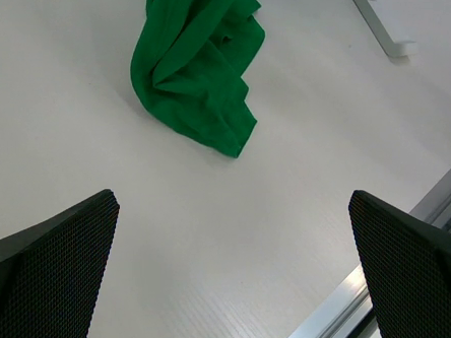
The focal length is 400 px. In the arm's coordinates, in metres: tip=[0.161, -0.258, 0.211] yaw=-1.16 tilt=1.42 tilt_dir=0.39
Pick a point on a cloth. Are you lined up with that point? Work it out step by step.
Cloth: at (187, 79)
Spot straight below the gripper: (193, 302)
Gap right in the image ≈ -0.022 m
Gap up in the image ≈ 0.187 m
Image right, in the arm's axes = (cos(yaw), sin(yaw)) = (cos(-1.16), sin(-1.16)) = (0.399, -0.917)
Image up, in the arm's axes = (-sin(yaw), cos(yaw)) = (0.917, 0.399)
Move = gap right * image right + gap up * image up = -0.022 * (0.399, -0.917) + 0.187 * (0.917, 0.399) = (0.163, 0.095) m
Target = tip + move = (0.161, -0.258) + (0.163, 0.095) = (0.324, -0.163) m
Length of the move = sqrt(0.163^2 + 0.095^2) = 0.189 m
Lined up (within 0.02 m)? 0.189 >= 0.02, so no
